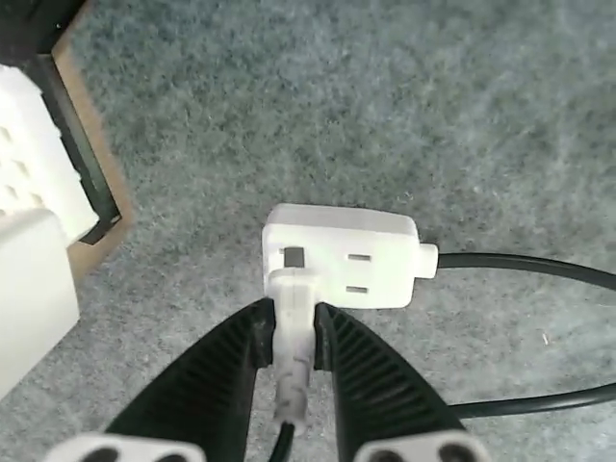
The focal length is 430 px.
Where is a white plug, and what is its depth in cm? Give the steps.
Position in the image: (367, 255)
Opposite edges: (263, 251), (436, 264)
Size in pixels = √((436 − 263)² + (264 − 251)²) = 173 px
Actual size ≈ 5.7 cm
Depth = focal length × actual size / size in pixels = 430 × 5.7 / 173 = 14.2 cm
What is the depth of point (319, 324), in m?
0.12
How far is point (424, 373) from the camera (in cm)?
17.7
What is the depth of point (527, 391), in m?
0.18
